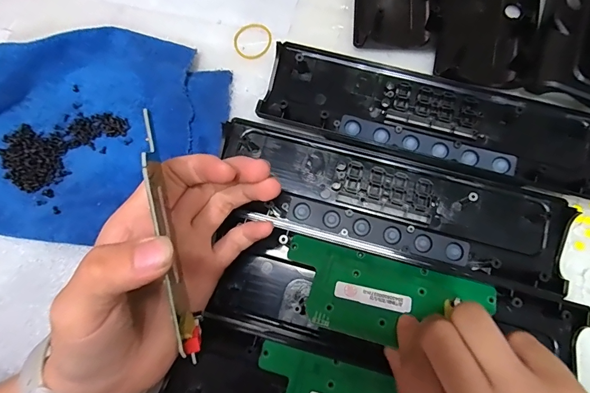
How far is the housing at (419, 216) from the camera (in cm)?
26.0
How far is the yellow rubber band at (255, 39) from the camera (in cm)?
29.3
